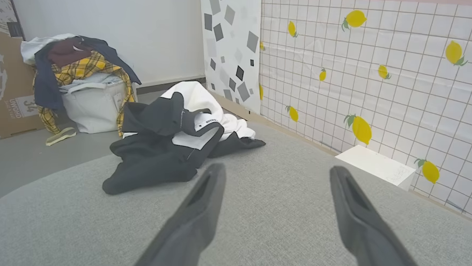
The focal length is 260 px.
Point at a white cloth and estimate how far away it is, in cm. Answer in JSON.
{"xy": [30, 47], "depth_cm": 110.8}
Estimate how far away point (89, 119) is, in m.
1.247
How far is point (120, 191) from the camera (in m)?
0.348
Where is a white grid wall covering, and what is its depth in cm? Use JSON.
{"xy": [435, 109], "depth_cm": 71.1}
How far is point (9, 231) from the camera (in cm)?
28.7
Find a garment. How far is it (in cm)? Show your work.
Pixel: (68, 50)
Edge pixels: (48, 58), (84, 45)
Size in the image = sqrt((84 - 48)**2 + (58 - 45)**2) = 38 px
Real size ~ 15.6 cm
Depth = focal length * real size / size in the image = 260 * 15.6 / 38 = 106.7 cm
